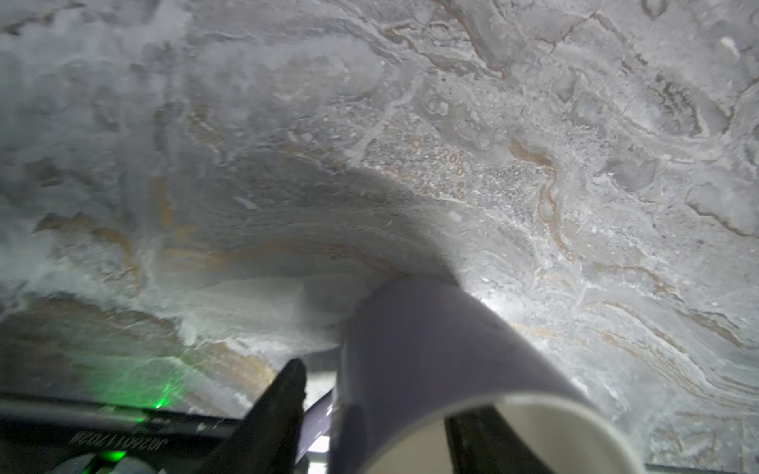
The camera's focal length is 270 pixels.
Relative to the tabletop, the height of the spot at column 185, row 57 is 0.000 metres.
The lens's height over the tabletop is 0.137 metres.
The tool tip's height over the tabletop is 0.054 metres.
